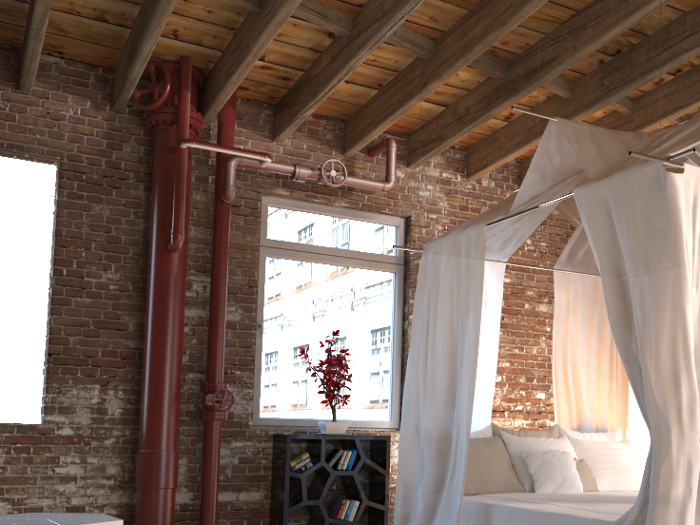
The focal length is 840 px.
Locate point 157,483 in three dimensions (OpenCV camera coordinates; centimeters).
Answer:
(-128, 148, 563)

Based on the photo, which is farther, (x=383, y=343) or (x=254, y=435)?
(x=383, y=343)

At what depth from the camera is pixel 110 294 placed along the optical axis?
19.8ft

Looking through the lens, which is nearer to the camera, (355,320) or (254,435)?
(254,435)

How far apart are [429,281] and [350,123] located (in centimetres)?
201

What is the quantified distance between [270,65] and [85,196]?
5.13ft

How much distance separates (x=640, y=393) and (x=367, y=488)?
3.34 metres

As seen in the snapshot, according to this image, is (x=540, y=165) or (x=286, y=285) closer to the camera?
(x=540, y=165)

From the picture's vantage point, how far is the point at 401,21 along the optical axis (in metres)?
4.97

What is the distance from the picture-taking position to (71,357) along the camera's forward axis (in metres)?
5.87

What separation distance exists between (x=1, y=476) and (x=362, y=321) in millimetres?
2841

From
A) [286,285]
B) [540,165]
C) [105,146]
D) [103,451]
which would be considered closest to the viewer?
[540,165]

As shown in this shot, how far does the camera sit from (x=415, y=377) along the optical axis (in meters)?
5.35

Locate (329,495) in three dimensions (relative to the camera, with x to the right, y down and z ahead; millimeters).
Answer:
(-161, 1814, 6431)

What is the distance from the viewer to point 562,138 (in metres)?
4.86

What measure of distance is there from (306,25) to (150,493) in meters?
3.20

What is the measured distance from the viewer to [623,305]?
387cm

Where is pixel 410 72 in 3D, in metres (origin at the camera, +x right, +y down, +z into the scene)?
(0.42, -1.30, 6.01)

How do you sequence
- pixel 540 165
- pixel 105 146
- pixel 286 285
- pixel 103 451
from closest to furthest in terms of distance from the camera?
pixel 540 165 < pixel 103 451 < pixel 105 146 < pixel 286 285

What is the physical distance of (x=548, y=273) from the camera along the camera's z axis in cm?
765

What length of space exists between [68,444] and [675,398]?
405 cm

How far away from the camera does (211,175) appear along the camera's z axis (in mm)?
6489

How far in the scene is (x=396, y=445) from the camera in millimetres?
6729
